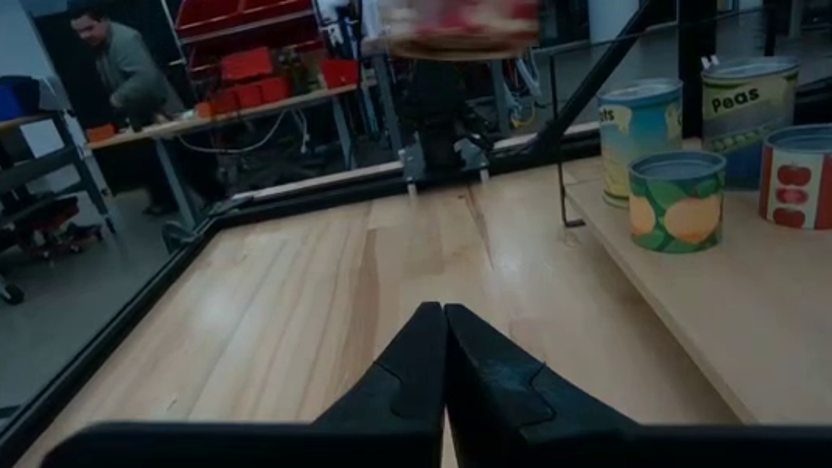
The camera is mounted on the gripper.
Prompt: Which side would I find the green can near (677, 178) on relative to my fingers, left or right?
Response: right

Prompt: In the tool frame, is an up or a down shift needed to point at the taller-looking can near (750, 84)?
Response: up

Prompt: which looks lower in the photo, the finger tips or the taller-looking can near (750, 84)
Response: the finger tips

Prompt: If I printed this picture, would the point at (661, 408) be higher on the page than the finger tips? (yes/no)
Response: no

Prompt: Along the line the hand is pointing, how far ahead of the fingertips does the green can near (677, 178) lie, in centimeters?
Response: 24.3 cm

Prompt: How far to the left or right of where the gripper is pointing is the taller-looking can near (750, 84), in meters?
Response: 0.263 m to the right

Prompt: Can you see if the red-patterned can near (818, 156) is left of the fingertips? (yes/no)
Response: no

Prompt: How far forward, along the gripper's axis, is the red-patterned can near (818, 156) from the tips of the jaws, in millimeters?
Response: 243 mm

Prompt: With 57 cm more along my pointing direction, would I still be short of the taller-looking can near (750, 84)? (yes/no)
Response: no

